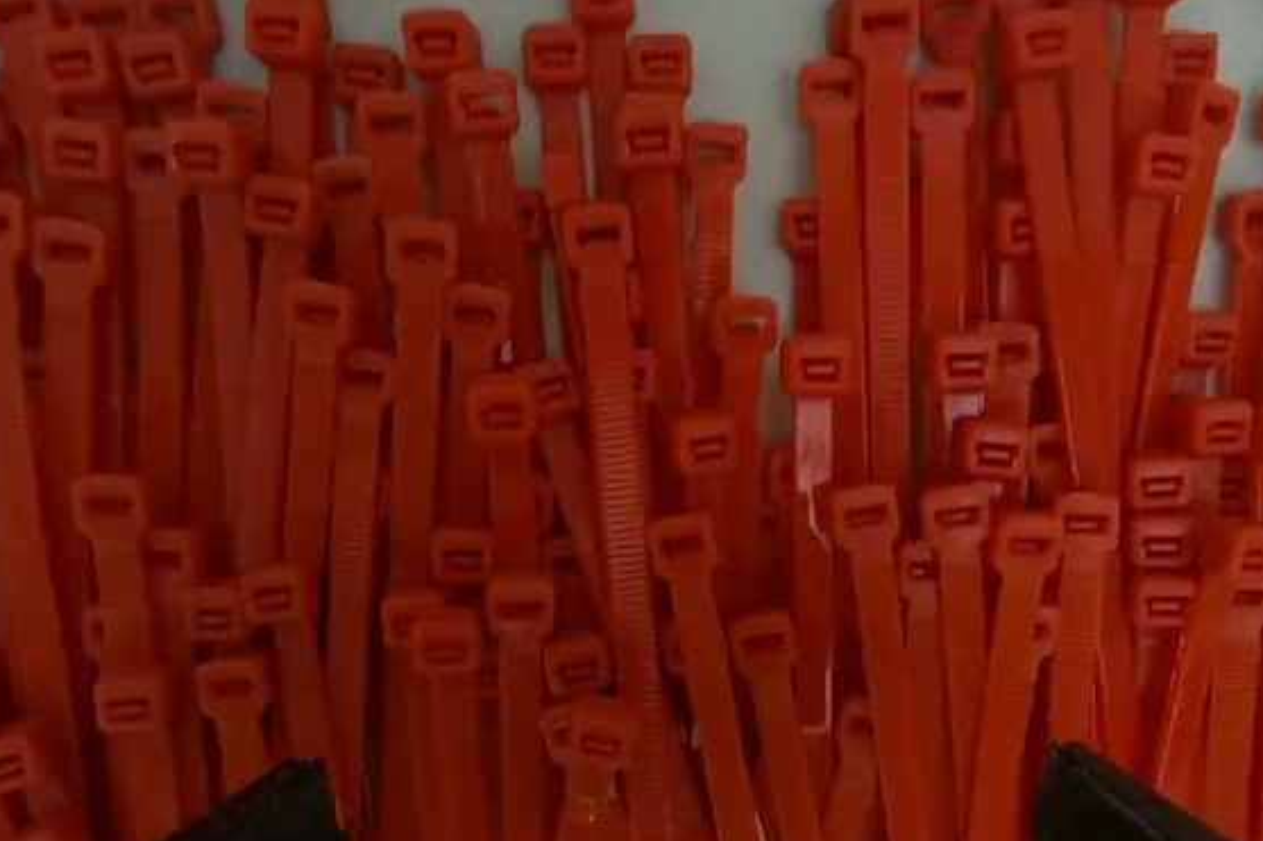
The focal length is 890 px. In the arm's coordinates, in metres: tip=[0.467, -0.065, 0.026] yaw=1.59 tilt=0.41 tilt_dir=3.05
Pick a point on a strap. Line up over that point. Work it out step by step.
Strap: pixel (867, 513)
Where the gripper would land: (674, 701)
Offset right in the picture ≈ 0.029 m
Offset up in the picture ≈ 0.027 m
Picture right, in the arm's axes = (cos(yaw), sin(yaw)) = (cos(1.59), sin(1.59)) = (-0.019, 1.000)
Picture up, in the arm's axes = (-sin(yaw), cos(yaw)) = (-1.000, -0.019)
Move = offset right · picture right + offset up · picture up = 0.029 · (-0.019, 1.000) + 0.027 · (-1.000, -0.019) = (-0.028, 0.028) m
New position = tip + move = (0.467, -0.065) + (-0.028, 0.028) = (0.439, -0.037) m
Length of the move = √((-0.028)² + 0.028²) = 0.040 m
Lined up before the move (within 0.02 m)? 0.040 ≥ 0.02, so no
